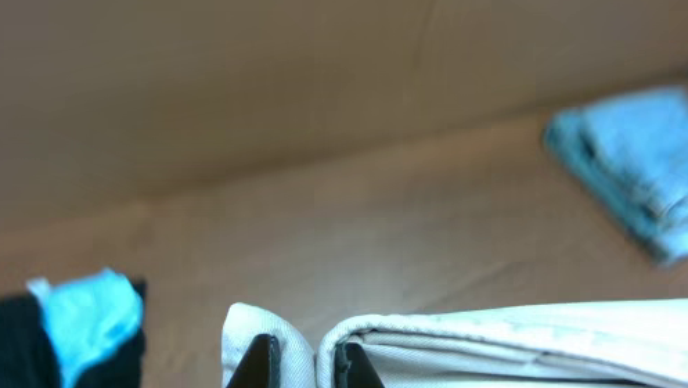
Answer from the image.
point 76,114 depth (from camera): 498 millimetres
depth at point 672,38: 791 millimetres
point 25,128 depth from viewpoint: 491 millimetres
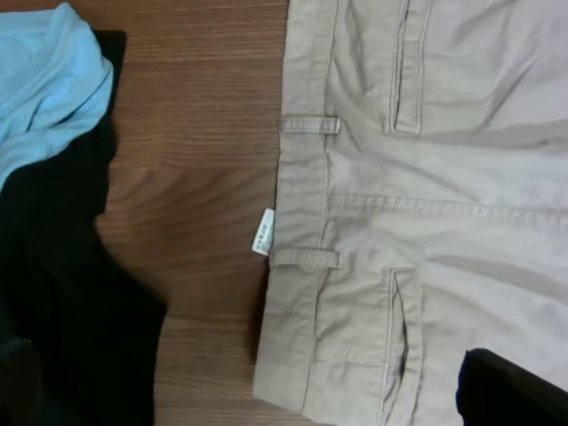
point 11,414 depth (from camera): 82 millimetres
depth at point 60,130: 320 millimetres
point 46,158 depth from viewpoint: 321 millimetres
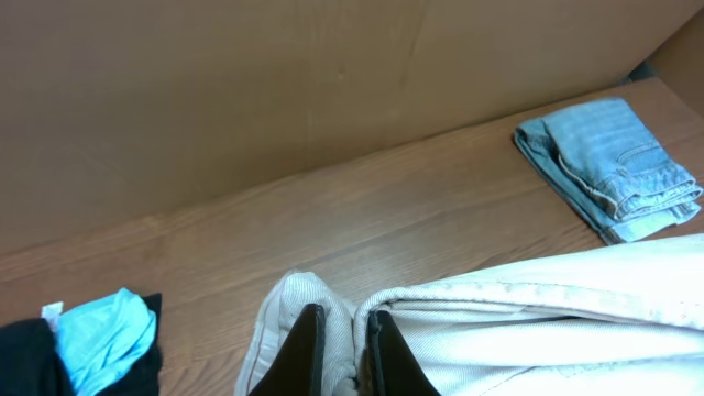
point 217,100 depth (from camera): 423 millimetres
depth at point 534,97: 726 millimetres
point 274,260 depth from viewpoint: 564 millimetres
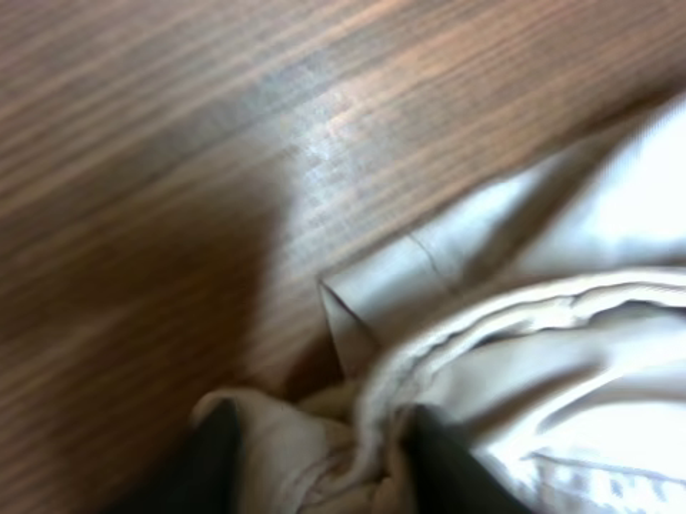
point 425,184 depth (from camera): 138 millimetres
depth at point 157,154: 122 millimetres
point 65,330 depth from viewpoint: 123 millimetres
